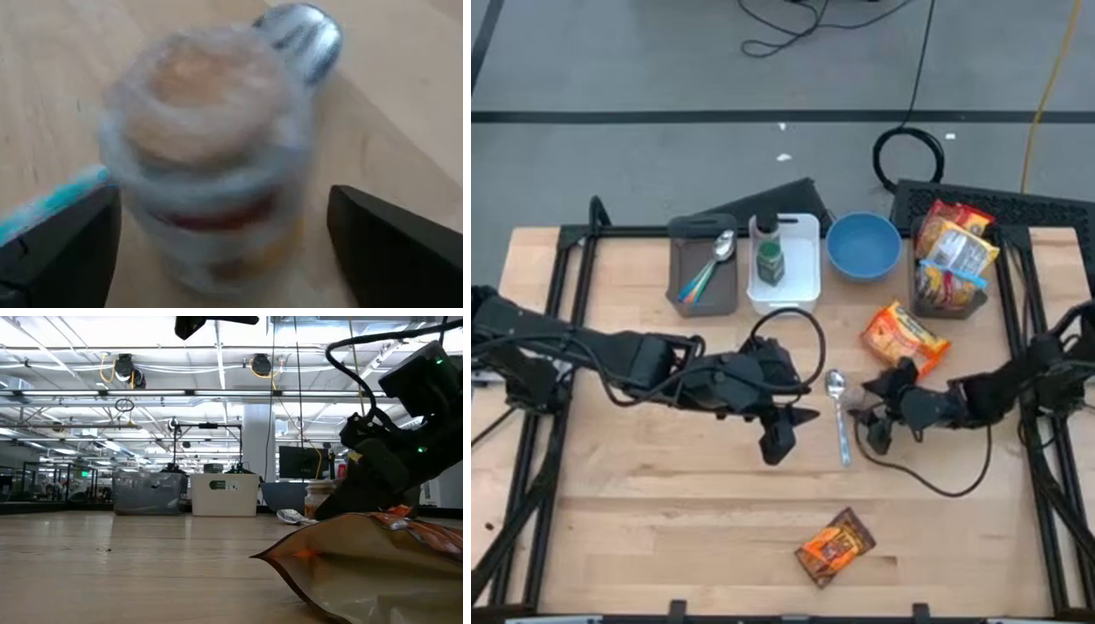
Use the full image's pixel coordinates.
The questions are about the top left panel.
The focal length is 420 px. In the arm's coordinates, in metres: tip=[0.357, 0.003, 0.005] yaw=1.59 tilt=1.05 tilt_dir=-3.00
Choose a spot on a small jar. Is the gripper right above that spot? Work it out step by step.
Small jar: at (207, 175)
Going straight down, the gripper lands at: (223, 201)
Gap right in the picture ~ 0.000 m
Gap up in the picture ~ -0.010 m (measured in the arm's xy plane; from this camera angle, the point appears above the landing spot)
Picture right, in the arm's axes = (cos(yaw), sin(yaw)) = (cos(1.59), sin(1.59)) = (-0.019, 1.000)
Picture up, in the arm's axes = (-sin(yaw), cos(yaw)) = (-1.000, -0.019)
Move = gap right * picture right + gap up * picture up = 0.000 * (-0.019, 1.000) + (-0.010) * (-1.000, -0.019) = (0.010, 0.000) m
Target = tip + move = (0.357, 0.003) + (0.010, 0.000) = (0.367, 0.003) m
Distance to move = sqrt(0.010**2 + 0.000**2) = 0.010 m
Lined up (within 0.02 m)? 0.010 < 0.02, so yes
